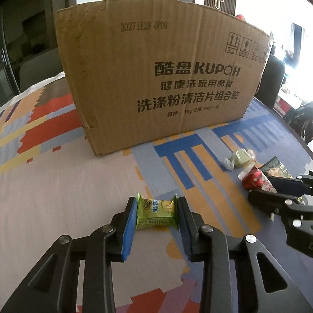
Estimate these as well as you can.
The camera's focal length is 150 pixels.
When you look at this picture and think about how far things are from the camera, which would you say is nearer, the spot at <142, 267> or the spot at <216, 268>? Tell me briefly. Going with the spot at <216, 268>.
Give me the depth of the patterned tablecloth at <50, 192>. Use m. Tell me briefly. Estimated at 0.129 meters.
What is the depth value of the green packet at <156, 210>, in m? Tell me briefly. Roughly 0.111 meters from the viewpoint.
